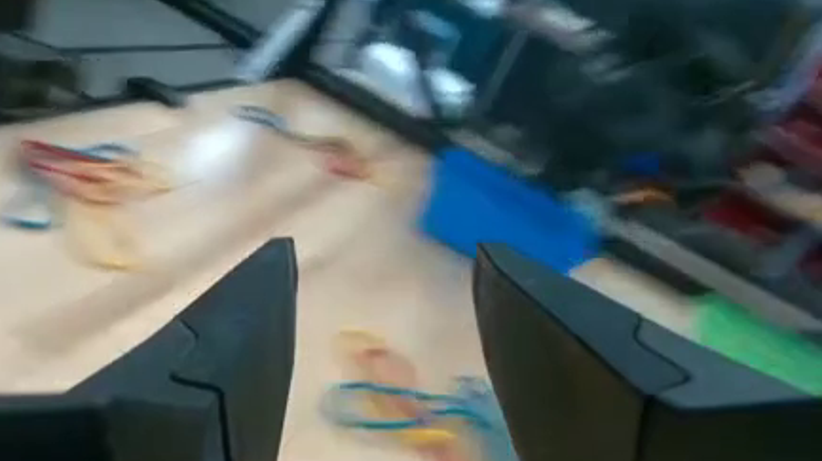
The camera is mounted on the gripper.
In this picture, the blue basket at (x=486, y=207) is left of the gripper or right?
right
depth from camera for the blue basket at (x=486, y=207)
Answer in centimetres. Roughly is fine.
~52 cm
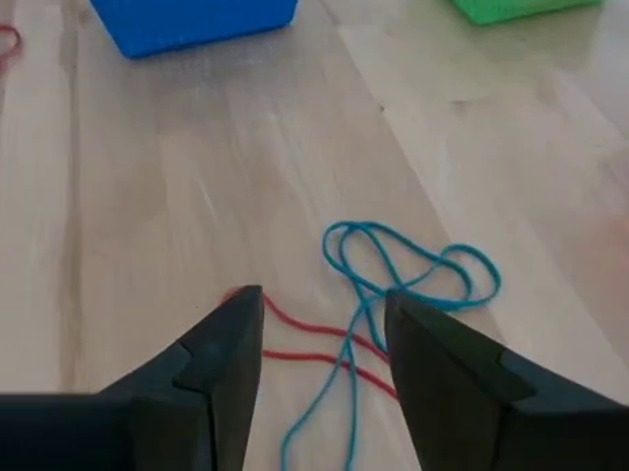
In this picture, the green basket at (x=494, y=2) is left of the gripper or right?
right
depth from camera for the blue basket at (x=162, y=15)
Answer in centimetres. Roughly is fine.
~28 cm
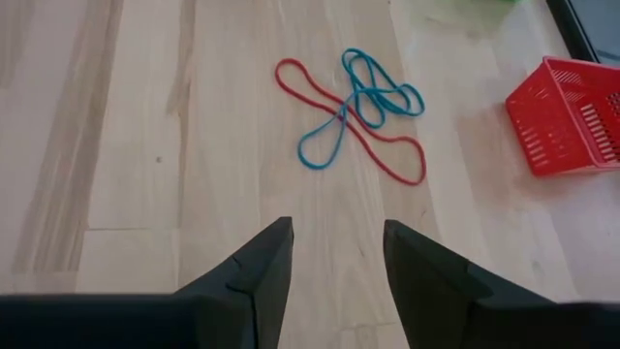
In this picture, the red basket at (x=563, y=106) is left of the gripper or right?
right
depth from camera for the red basket
Answer in centimetres. Roughly is fine.
~27 cm
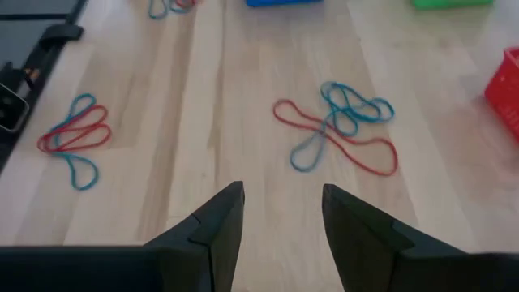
In this picture, the red basket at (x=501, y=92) is left of the gripper or right?
right
depth from camera for the red basket
Answer in centimetres. Roughly is fine.
~29 cm
